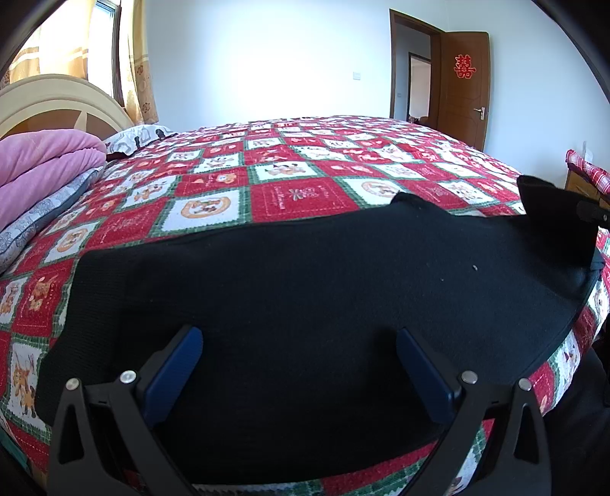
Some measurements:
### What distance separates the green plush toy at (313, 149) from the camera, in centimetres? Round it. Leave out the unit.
not in frame

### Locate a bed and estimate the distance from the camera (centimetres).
(290, 183), 25 cm

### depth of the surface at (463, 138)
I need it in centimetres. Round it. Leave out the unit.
193

